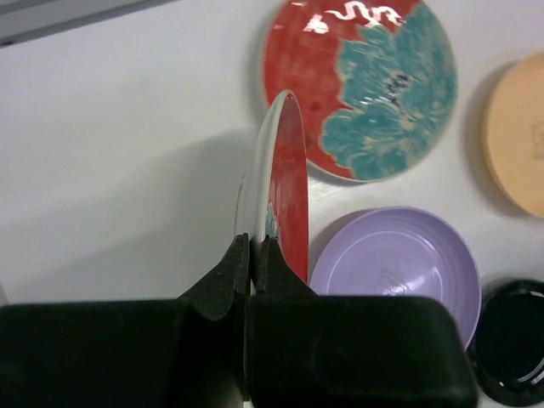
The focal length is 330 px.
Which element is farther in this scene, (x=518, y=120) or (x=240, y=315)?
(x=518, y=120)

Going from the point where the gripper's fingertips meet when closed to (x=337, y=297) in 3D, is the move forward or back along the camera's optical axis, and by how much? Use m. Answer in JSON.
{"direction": "back", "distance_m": 0.115}

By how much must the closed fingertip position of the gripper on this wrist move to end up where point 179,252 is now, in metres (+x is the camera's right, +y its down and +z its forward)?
(-0.090, 0.030, 0.189)

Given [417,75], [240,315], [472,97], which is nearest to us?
[240,315]

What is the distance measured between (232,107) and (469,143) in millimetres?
280

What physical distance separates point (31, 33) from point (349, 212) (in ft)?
1.208

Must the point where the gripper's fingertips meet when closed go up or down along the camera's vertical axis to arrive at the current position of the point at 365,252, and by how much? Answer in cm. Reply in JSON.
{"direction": "down", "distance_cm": 3.5}

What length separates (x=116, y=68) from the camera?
0.327 m

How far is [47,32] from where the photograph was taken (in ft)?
1.061

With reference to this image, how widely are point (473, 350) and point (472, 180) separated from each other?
42.2 cm

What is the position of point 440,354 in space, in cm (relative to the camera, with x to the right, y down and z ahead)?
(1.5, 1.4, 3.1)

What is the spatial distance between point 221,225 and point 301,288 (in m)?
0.263

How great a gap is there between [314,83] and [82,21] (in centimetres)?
24.0

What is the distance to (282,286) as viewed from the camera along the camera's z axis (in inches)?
3.51

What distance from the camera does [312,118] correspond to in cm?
34.6

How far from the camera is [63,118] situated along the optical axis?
12.58 inches

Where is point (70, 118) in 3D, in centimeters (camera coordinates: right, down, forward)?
(-19.9, -8.3, 32.0)

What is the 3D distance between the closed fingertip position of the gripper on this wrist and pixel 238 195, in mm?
202

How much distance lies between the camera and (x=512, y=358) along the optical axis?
390mm

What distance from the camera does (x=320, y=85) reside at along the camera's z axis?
35.0 centimetres

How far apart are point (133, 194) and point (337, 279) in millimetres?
231

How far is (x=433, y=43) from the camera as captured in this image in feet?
1.181

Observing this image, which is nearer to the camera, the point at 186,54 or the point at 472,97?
the point at 186,54

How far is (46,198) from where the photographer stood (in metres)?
0.317

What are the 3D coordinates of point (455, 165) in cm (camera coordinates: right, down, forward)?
(21.1, -4.6, 38.8)

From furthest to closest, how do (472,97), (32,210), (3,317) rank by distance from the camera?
(472,97)
(32,210)
(3,317)
